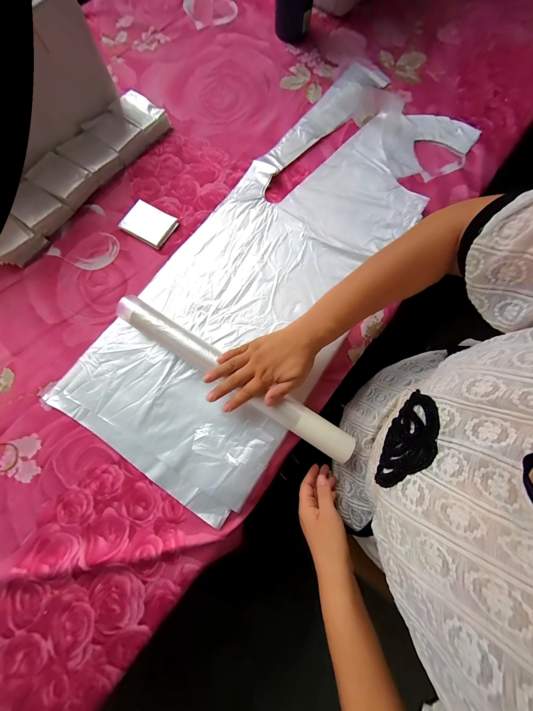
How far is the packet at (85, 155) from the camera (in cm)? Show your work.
Edge pixels: (69, 139), (116, 173)
True size ≈ 10.4 cm
Size in the image = √((116 − 69)² + (173 − 139)²) = 58 px
Focal length ≈ 240 px
Depth = focal length × true size / size in the image = 240 × 10.4 / 58 = 43.0 cm
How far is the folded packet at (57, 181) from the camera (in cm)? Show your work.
Edge pixels: (37, 163), (89, 197)
True size ≈ 10.9 cm
Size in the image = √((89 − 37)² + (197 − 163)²) = 62 px
Depth = focal length × true size / size in the image = 240 × 10.9 / 62 = 42.2 cm
